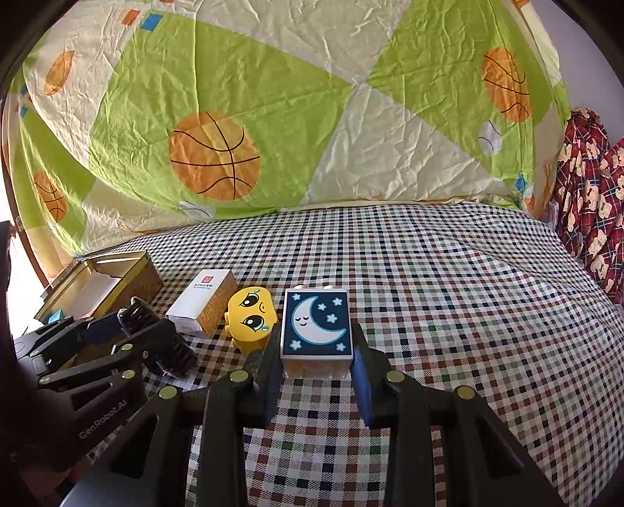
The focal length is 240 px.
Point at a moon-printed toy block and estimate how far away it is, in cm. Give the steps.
Location: (317, 344)
Edge pixels: (281, 333), (351, 333)
Span in the image = 351 - 281 = 70 px
True span ≈ 3.0 cm
Distance = focal length · true span / span in the image = 240 · 3.0 / 70 = 10.3 cm
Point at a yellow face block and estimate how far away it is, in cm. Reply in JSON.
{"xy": [250, 317], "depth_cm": 17.4}
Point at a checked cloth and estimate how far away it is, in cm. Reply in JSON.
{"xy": [473, 295], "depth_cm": 20.3}
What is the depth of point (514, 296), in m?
0.188
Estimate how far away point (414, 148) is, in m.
0.322
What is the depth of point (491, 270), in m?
0.226
